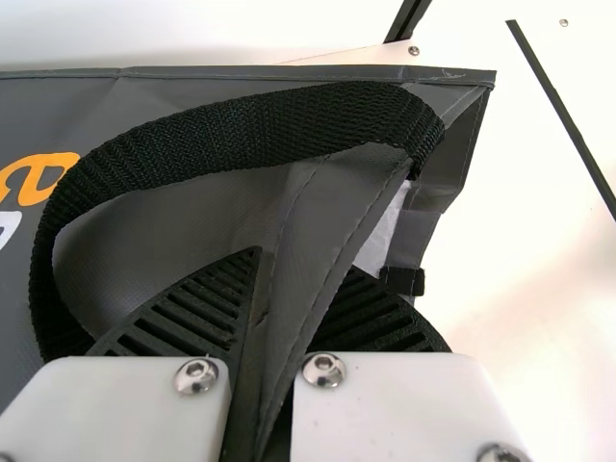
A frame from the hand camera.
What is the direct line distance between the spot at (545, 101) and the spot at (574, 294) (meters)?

0.251 m

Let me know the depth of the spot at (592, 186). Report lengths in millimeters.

467 mm

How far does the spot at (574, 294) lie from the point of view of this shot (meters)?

0.423 m

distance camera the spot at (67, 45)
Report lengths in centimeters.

31.1 cm

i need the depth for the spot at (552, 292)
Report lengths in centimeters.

41.8 cm

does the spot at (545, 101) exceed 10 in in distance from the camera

Yep

